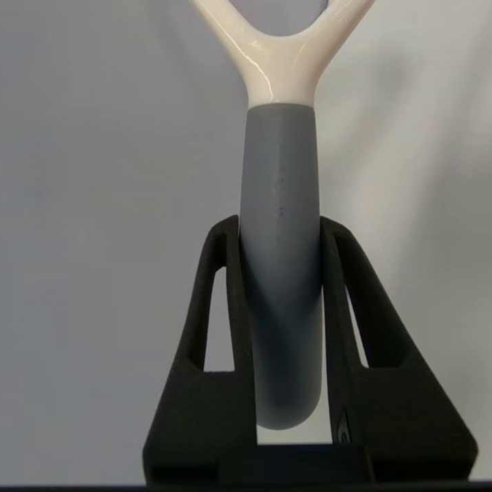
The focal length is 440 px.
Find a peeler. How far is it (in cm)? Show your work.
Location: (279, 225)
Endpoints: (282, 36), (282, 429)
Apparent size = 429 - 36 = 393 px
True size: about 9.9 cm
Distance = focal length * true size / apparent size = 440 * 9.9 / 393 = 11.1 cm
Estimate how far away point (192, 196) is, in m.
0.234
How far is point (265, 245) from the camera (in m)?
0.106
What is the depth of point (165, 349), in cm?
24.1
